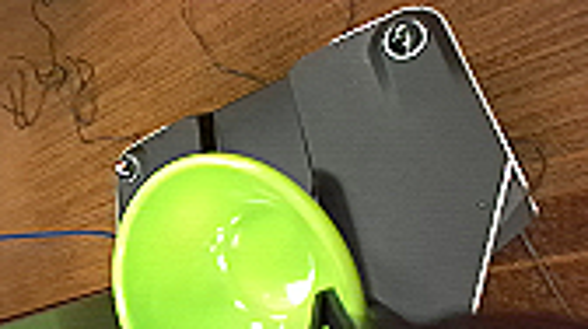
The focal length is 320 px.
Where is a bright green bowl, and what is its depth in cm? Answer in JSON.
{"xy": [236, 250], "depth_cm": 15.9}
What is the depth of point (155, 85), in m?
0.95
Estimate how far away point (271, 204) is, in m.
0.14
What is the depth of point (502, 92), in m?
0.53
